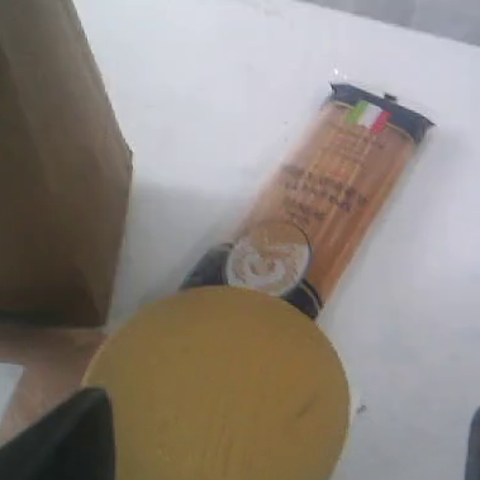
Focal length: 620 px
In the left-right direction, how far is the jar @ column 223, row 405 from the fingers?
Just about 2.3 cm left.

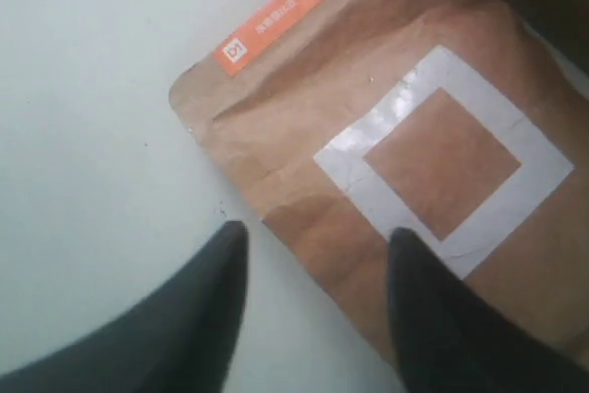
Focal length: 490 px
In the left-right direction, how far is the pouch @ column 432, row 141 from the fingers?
Just about 4.1 cm right.

